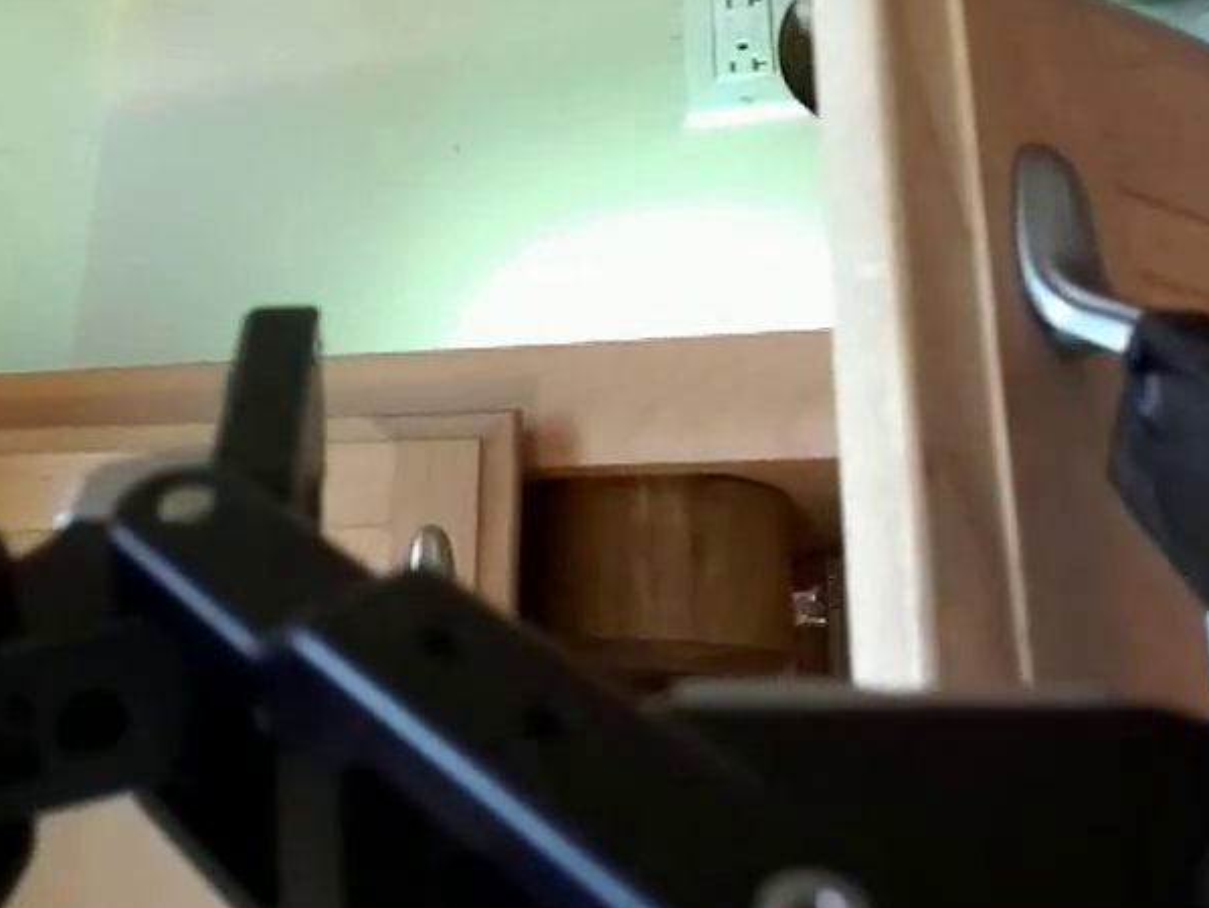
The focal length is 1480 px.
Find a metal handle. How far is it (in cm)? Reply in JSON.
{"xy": [1074, 302], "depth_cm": 18.9}
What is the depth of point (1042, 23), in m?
0.214
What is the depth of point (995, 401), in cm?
18.4
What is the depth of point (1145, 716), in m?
0.095
